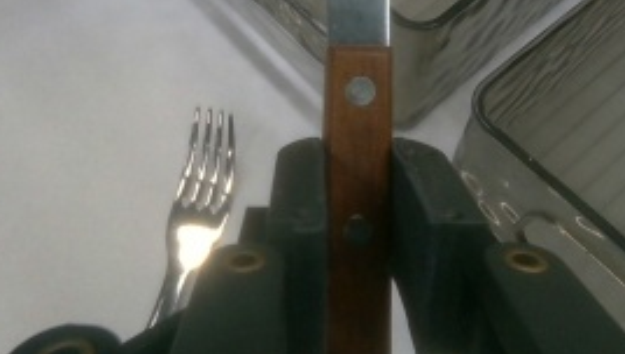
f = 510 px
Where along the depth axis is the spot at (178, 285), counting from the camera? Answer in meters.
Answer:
0.207 meters
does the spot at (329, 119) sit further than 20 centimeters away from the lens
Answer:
No
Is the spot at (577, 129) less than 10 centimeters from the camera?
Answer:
No
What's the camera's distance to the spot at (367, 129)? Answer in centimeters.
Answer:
8.6 centimeters
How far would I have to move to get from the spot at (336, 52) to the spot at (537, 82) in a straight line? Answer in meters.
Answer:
0.128 meters
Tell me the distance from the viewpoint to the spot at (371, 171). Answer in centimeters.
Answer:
8.6 centimeters
